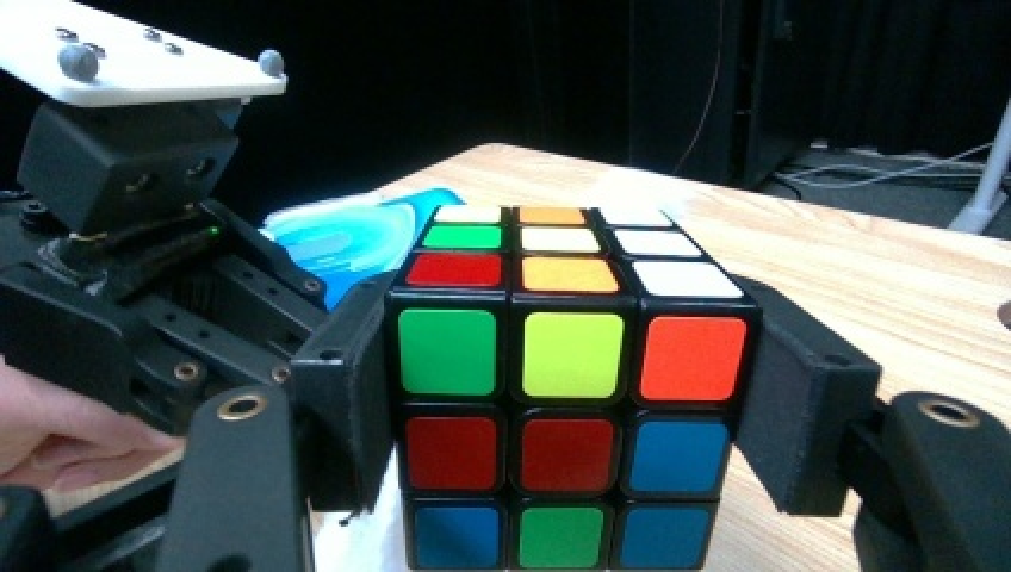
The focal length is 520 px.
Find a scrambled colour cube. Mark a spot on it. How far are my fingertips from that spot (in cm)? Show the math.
Where the fingertips would meet: pixel (545, 315), depth ≈ 11.2 cm
Scrambled colour cube: pixel (568, 356), depth ≈ 7.2 cm
Forward = object depth − fingertip depth = 7.2 − 11.2 = -4.0 cm
Right of the fingertips ≈ 0.0 cm
Down from the fingertips ≈ 0.3 cm
Total distance = √(forward² + right² + down²) = √((-4.0)² + 0.0² + 0.3²) = 4.0 cm
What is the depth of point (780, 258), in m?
0.35
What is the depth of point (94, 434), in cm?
14.4
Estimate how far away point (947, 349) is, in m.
0.26
